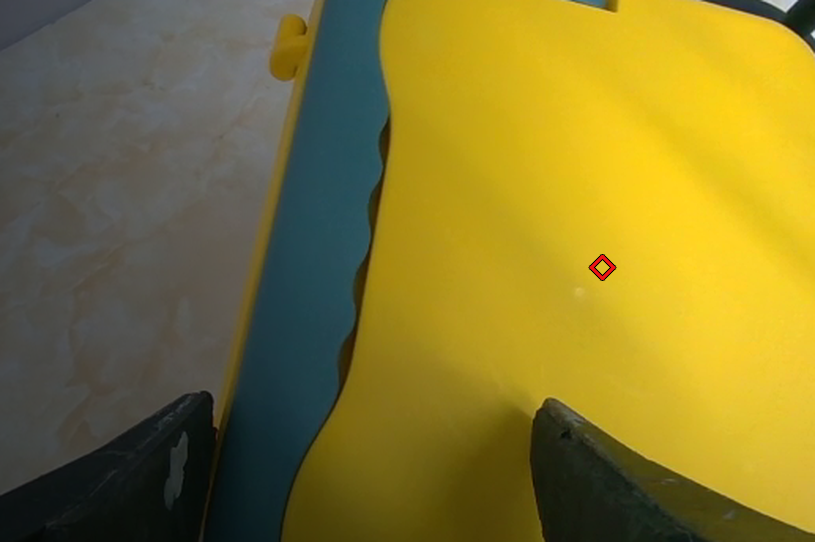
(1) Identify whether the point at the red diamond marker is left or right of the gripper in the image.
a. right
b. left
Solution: a.
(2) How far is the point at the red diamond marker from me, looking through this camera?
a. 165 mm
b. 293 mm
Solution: a.
